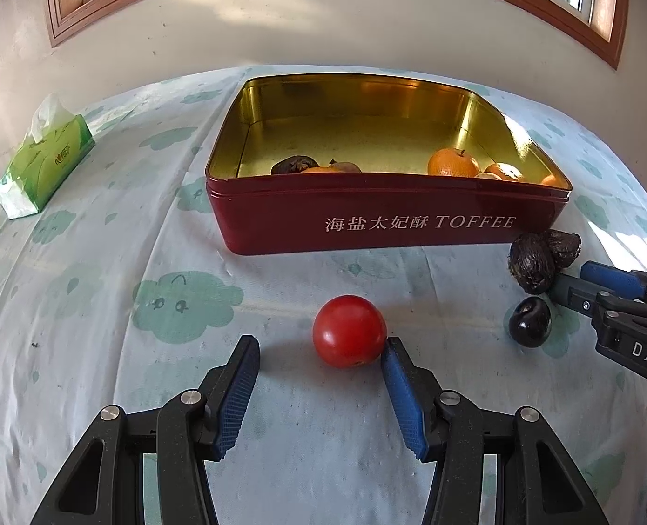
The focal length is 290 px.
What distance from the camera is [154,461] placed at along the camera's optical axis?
89 mm

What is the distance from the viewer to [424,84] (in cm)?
24.0

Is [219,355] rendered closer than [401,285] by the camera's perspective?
Yes

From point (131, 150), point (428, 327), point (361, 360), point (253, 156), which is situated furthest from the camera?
point (131, 150)

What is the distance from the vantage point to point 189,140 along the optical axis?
0.25m

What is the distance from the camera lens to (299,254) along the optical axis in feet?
0.53

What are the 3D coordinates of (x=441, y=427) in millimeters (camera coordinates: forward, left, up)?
(64, -32, -45)

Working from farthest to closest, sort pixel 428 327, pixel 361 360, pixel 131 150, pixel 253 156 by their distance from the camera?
1. pixel 131 150
2. pixel 253 156
3. pixel 428 327
4. pixel 361 360

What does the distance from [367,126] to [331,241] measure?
16.5cm

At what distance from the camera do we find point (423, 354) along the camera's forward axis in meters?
0.12

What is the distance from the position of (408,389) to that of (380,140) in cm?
22.3

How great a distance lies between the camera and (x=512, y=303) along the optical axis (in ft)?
0.47

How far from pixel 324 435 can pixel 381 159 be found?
7.93 inches

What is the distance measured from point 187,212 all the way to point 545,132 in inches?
19.75

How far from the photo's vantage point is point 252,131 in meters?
0.25

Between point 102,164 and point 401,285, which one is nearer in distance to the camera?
point 401,285

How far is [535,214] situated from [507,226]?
2.3 centimetres

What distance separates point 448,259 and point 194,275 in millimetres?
149

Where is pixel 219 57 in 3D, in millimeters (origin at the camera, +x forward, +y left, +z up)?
(478, 223, 450)

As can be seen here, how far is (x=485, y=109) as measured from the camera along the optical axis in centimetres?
22.4

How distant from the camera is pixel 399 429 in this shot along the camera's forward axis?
0.342 feet

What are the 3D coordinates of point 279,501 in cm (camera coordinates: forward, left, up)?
(8.4, 1.7, -9.6)

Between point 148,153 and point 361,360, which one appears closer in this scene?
point 361,360
